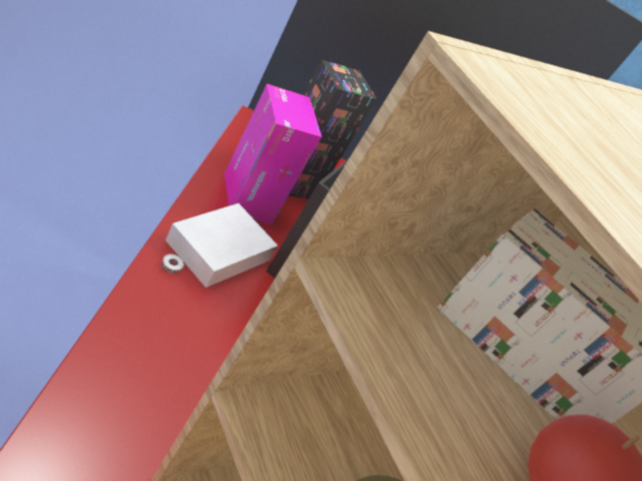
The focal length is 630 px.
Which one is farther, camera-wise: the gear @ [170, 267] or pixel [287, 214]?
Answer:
Pixel [287, 214]
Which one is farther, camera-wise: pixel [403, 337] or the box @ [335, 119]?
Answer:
The box @ [335, 119]
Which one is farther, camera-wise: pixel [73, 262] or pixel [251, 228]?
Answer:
Pixel [73, 262]
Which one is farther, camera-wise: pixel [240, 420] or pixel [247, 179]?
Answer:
Pixel [247, 179]
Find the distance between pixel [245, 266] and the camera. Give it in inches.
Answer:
33.4 inches
